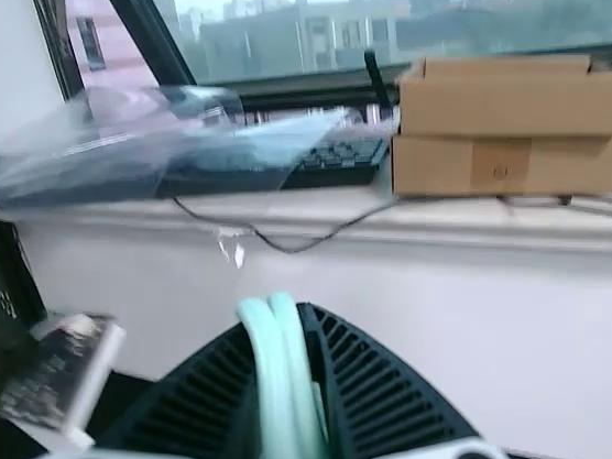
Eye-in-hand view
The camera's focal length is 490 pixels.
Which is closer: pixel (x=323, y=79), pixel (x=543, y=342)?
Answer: pixel (x=543, y=342)
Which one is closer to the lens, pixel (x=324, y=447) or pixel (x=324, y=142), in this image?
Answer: pixel (x=324, y=447)
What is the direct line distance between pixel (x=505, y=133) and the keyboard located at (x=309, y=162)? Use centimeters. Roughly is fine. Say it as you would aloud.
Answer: eighteen centimetres
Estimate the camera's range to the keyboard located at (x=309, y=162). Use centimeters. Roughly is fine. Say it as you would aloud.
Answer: forty-six centimetres
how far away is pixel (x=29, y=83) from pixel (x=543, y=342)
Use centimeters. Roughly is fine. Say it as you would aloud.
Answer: seventy centimetres
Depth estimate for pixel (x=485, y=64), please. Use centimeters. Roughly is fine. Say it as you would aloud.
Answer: forty-seven centimetres
